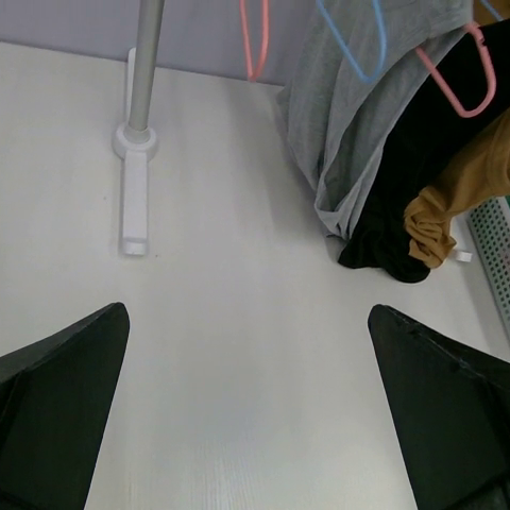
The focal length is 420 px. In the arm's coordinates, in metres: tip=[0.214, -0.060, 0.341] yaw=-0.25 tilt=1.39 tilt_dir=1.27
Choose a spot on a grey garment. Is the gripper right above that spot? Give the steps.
Grey garment: at (325, 95)
Spot straight below the gripper: (165, 429)
Offset right in the picture ≈ 0.133 m
Offset up in the picture ≈ 0.365 m
Picture right, in the arm's axes = (cos(yaw), sin(yaw)) = (cos(-0.25), sin(-0.25)) = (0.969, -0.247)
Picture up, in the arm's axes = (-sin(yaw), cos(yaw)) = (0.247, 0.969)
Move = offset right · picture right + offset up · picture up = 0.133 · (0.969, -0.247) + 0.365 · (0.247, 0.969) = (0.219, 0.321) m
Target = tip + move = (0.214, -0.060) + (0.219, 0.321) = (0.433, 0.261) m
Distance to move = √(0.219² + 0.321²) = 0.389 m
Lined up (within 0.02 m)? 0.389 ≥ 0.02, so no
